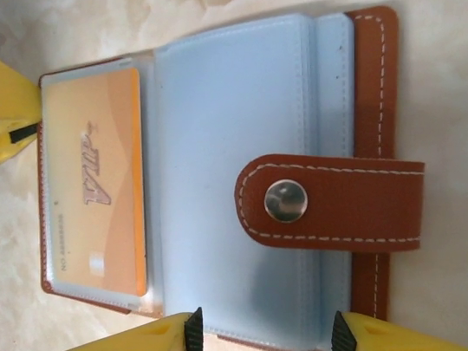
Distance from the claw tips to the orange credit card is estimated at 8.9 cm.
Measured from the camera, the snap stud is 8.0 cm away.
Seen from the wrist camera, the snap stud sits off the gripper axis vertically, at 3.7 cm up.
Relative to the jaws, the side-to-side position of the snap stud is 0.4 cm to the right.
